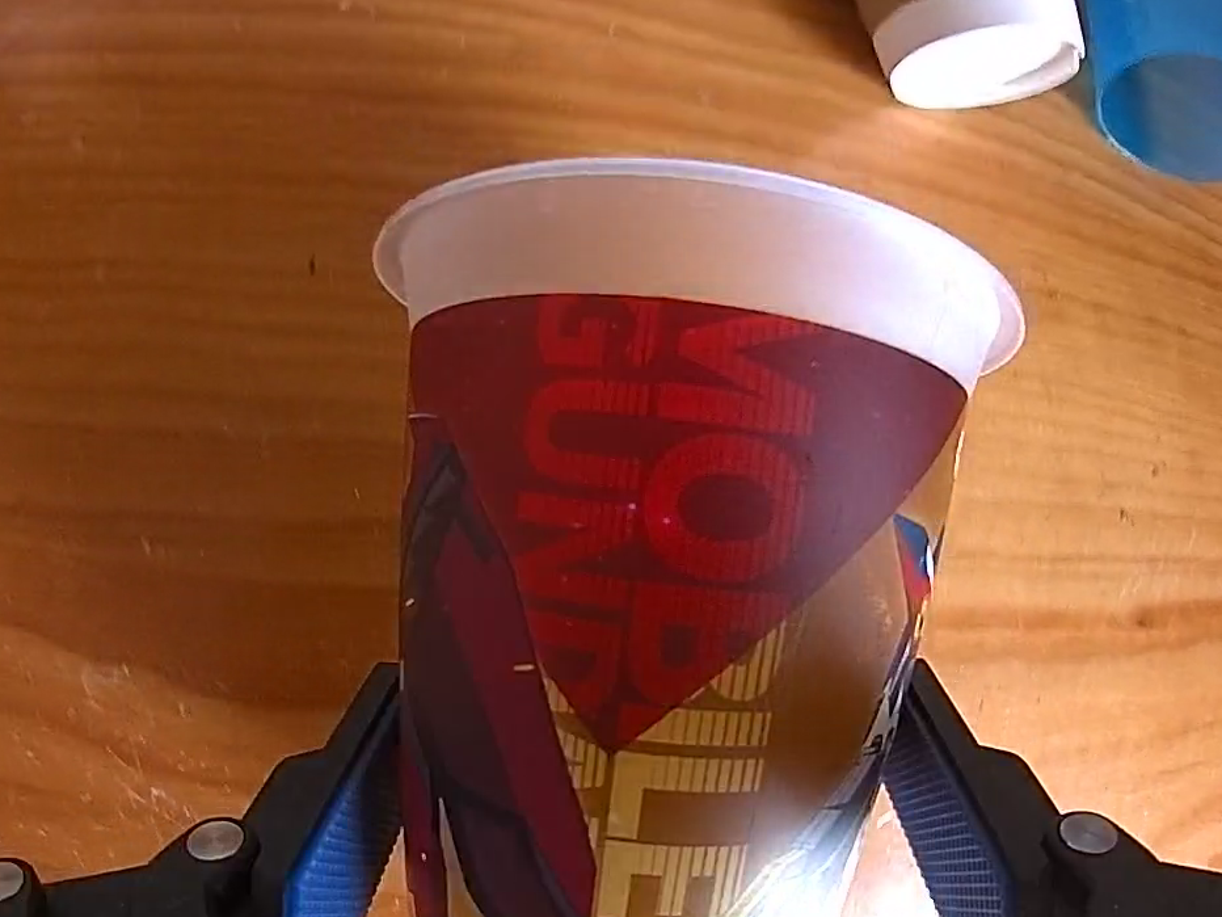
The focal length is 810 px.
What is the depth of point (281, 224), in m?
0.148
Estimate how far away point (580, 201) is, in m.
0.073
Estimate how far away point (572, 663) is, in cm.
7.5
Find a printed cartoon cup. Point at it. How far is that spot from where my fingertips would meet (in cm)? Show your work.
Where the fingertips would meet: at (642, 677), depth ≈ 13.1 cm
Printed cartoon cup: at (689, 392), depth ≈ 7.4 cm
Forward = object depth - fingertip depth = 7.4 - 13.1 = -5.7 cm
Right of the fingertips ≈ 0.4 cm
Down from the fingertips ≈ -4.2 cm
Distance = sqrt(forward^2 + right^2 + down^2) = sqrt((-5.7)^2 + 0.4^2 + (-4.2)^2) = 7.1 cm
